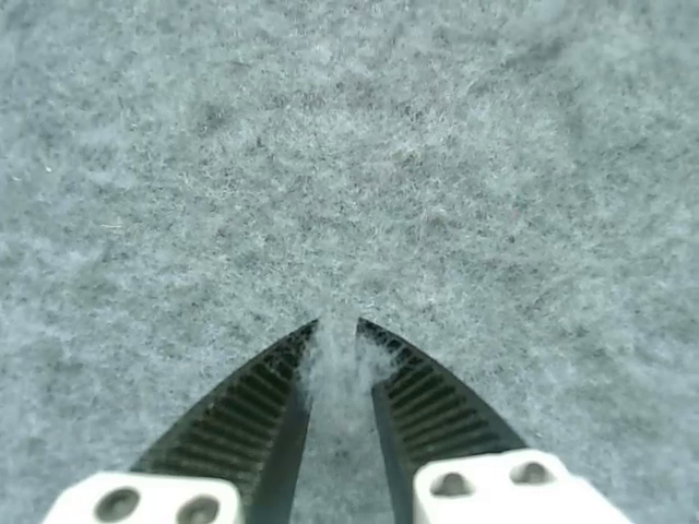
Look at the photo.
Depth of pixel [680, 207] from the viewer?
13.6 centimeters

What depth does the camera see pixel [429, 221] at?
13.8 centimeters

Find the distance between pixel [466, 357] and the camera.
13.3 centimeters

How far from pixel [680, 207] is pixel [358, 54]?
10.0 centimeters

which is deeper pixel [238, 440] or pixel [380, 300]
pixel [380, 300]

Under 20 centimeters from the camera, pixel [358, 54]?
yes

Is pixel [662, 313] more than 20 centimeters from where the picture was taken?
no

